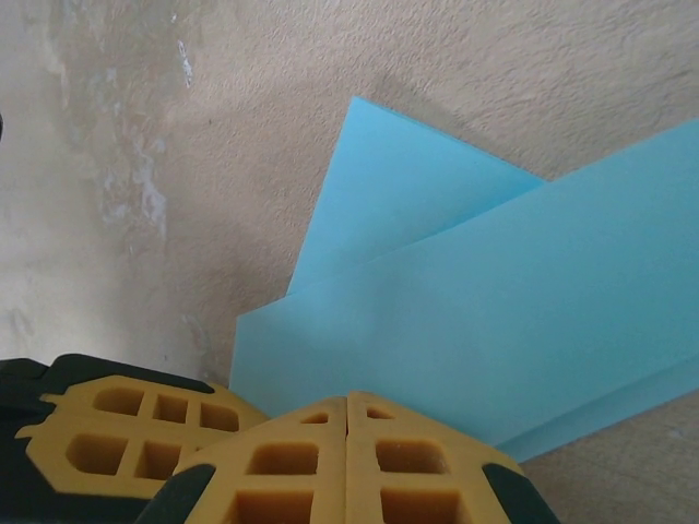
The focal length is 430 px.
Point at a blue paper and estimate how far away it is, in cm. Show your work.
Location: (554, 300)
Edges: (453, 227), (539, 427)
Size in the image = √((539 - 453)² + (427 - 227)²) = 218 px
Actual size ≈ 3.8 cm
Depth = focal length × actual size / size in the image = 430 × 3.8 / 218 = 7.5 cm
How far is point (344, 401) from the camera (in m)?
0.086
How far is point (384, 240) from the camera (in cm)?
8.7
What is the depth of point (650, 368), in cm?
6.4
